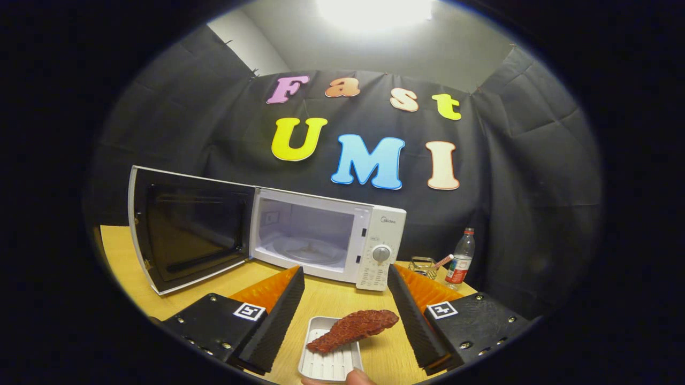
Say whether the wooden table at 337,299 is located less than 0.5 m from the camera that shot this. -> yes
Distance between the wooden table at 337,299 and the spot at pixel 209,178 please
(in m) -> about 1.073 m
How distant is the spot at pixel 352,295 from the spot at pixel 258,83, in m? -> about 1.621 m
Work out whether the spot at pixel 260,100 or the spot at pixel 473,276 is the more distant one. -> the spot at pixel 260,100
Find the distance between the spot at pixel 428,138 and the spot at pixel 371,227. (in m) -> about 0.730 m
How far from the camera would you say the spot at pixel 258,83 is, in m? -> about 0.956 m
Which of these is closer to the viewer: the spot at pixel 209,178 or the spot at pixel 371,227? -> the spot at pixel 371,227
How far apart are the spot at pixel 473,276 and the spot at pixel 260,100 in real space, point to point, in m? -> about 1.783 m
